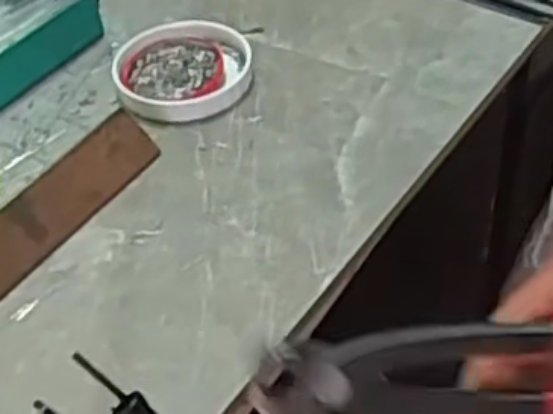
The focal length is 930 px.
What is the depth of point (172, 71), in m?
0.595
